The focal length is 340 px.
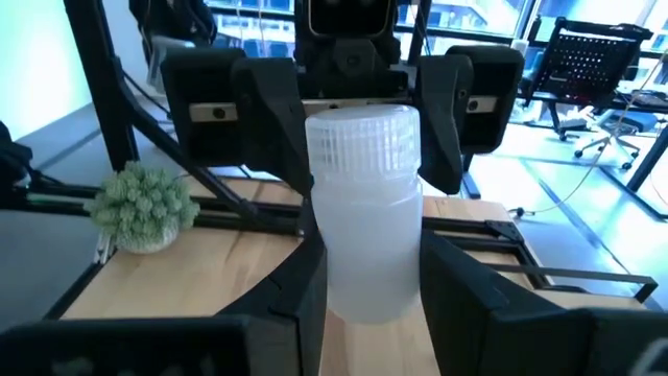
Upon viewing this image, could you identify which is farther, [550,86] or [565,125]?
[565,125]

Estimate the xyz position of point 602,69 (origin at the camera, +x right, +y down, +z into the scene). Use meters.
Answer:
(1.473, -0.670, 1.885)

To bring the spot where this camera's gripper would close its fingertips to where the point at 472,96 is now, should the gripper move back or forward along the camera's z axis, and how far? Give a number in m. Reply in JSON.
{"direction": "forward", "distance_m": 0.076}

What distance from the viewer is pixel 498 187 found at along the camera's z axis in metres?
2.513

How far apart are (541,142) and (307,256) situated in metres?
3.837

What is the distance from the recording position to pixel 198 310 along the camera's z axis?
0.482m

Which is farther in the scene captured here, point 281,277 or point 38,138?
point 38,138

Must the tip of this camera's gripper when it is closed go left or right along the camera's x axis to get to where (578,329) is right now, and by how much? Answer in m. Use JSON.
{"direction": "right", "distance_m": 0.018}

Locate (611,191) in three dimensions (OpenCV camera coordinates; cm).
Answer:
(213.0, 2.7, 264.1)

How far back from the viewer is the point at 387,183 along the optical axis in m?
0.088

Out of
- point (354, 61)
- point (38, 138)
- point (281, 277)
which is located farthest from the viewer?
point (38, 138)

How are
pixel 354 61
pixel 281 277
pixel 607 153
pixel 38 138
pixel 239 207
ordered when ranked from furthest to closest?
pixel 607 153 > pixel 38 138 > pixel 239 207 > pixel 354 61 > pixel 281 277

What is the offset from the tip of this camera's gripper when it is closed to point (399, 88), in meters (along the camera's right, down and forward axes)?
(0.019, -0.070, 0.064)

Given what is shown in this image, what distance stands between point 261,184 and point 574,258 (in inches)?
77.19

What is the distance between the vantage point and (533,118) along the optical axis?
11.693 feet

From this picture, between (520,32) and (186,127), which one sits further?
(520,32)

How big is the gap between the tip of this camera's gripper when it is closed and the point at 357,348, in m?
0.403

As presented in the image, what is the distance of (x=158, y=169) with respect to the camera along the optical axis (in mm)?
534

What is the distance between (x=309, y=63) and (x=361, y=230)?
0.385 feet

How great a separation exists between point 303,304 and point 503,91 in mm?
158

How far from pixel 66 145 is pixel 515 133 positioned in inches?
154.14

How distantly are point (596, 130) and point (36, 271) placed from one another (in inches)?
160.12

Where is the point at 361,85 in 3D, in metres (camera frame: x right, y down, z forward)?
(0.010, -0.051, 0.167)

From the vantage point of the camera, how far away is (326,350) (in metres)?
0.452

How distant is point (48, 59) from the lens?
2493 millimetres

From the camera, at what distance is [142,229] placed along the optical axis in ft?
1.618

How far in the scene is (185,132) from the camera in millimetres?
174
